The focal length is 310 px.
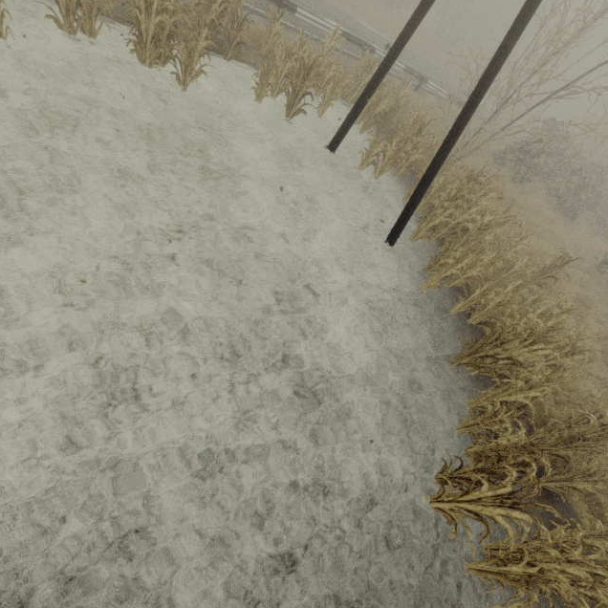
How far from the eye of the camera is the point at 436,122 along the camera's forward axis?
52.0 ft

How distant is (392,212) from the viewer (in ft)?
31.5

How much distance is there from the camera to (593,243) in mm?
17760

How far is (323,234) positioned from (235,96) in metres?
5.40

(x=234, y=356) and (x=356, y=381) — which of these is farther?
(x=356, y=381)

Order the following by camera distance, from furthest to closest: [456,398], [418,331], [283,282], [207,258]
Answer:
[418,331], [456,398], [283,282], [207,258]

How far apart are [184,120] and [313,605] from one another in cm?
938

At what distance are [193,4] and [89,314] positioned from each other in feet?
31.7

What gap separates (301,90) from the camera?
8.83 metres

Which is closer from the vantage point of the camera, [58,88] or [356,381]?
[356,381]

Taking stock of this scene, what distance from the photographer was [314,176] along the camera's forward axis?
344 inches

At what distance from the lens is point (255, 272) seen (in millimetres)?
5955

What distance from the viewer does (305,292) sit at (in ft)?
20.5

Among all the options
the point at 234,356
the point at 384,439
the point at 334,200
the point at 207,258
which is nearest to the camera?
the point at 234,356

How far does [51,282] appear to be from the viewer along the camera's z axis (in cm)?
426

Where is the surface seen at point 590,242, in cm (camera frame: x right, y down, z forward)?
(1602, -345, 1712)

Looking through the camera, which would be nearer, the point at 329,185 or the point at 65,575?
the point at 65,575

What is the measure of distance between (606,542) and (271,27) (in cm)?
1496

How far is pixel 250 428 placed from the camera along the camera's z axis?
4396 millimetres

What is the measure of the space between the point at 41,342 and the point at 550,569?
728 cm

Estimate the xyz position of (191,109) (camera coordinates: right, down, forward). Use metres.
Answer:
(-2.87, -4.97, 7.80)

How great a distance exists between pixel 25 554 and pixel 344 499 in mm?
3610
